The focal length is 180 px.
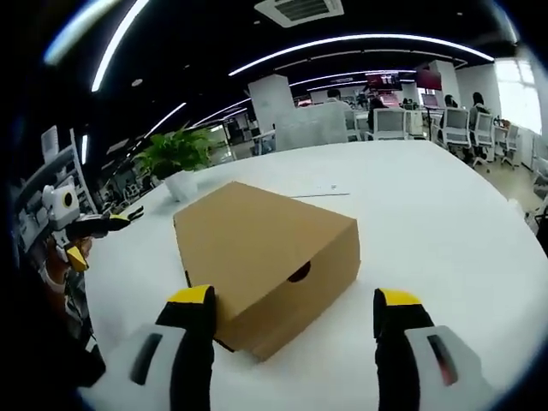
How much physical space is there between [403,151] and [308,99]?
18.403 feet

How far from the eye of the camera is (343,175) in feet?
1.624

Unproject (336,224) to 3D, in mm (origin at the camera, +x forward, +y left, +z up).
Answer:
(161, -46, -15)

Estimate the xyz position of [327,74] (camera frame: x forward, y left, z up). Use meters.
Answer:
(4.544, -1.314, 4.375)

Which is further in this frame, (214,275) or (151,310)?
(151,310)

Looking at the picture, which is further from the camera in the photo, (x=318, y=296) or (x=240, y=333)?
(x=318, y=296)

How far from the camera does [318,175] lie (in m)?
0.540

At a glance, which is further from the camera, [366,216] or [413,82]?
[413,82]

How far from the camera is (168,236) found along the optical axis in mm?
434

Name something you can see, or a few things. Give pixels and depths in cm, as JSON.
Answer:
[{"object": "potted plant", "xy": [177, 157], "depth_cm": 62.0}]

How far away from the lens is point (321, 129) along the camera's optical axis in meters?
0.977

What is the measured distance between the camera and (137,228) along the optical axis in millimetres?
583

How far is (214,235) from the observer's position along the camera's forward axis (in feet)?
0.658

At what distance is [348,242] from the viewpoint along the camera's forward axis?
6.18 inches

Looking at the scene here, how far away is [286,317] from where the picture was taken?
0.432 ft

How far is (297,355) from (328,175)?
0.469 meters

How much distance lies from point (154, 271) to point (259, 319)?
0.341 m

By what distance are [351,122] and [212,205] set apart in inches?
105.84
